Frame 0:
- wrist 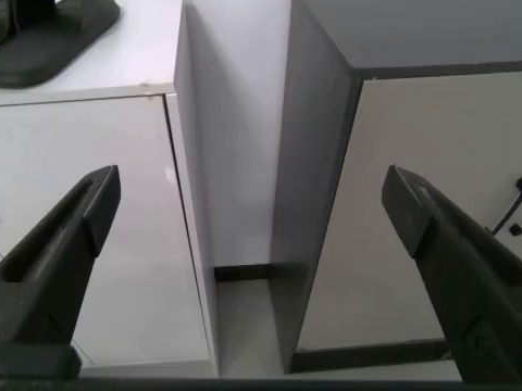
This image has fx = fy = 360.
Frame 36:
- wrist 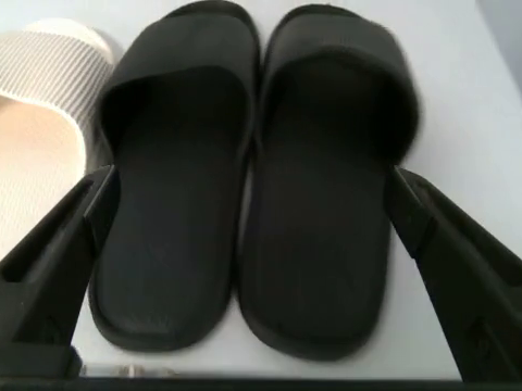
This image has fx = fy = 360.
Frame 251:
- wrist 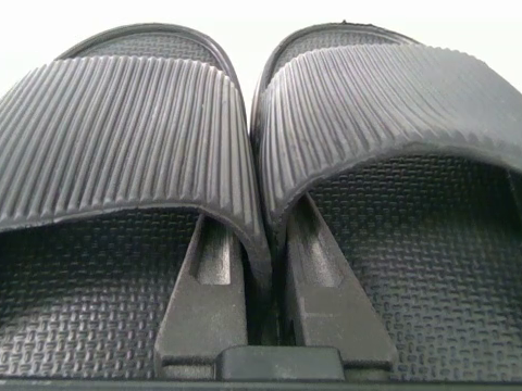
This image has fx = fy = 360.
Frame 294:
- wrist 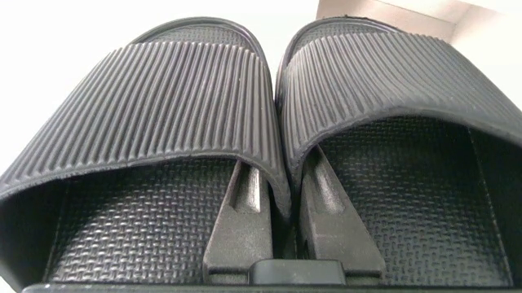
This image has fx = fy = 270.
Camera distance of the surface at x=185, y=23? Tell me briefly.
About 14.2 centimetres.
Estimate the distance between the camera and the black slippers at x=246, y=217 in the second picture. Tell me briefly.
It's roughly 21.2 centimetres from the lens.
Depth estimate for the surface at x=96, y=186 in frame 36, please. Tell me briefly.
10.5 centimetres, roughly.
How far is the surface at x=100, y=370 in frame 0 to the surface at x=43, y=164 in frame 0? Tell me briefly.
That's roughly 67.5 centimetres.
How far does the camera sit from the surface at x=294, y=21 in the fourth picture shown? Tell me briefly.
Roughly 44.8 centimetres.
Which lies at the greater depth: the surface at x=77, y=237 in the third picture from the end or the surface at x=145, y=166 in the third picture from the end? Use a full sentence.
The surface at x=145, y=166 in the third picture from the end is the farther one.
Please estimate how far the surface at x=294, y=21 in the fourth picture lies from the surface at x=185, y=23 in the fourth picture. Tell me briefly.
35.3 centimetres
